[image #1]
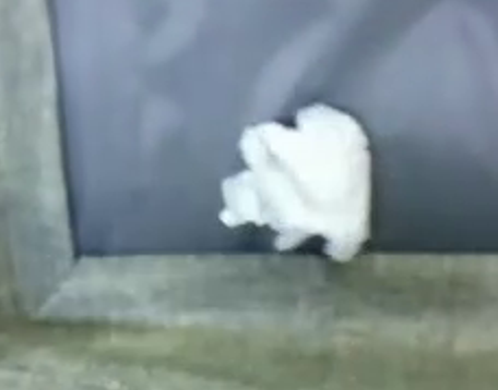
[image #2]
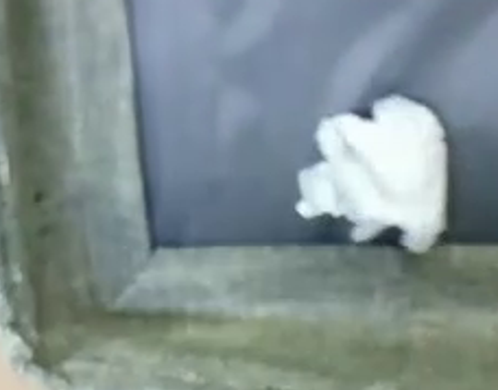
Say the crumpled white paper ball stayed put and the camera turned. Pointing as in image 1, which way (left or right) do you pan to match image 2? left
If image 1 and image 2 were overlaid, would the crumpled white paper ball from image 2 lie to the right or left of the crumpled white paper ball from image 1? right
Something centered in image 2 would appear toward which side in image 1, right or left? left
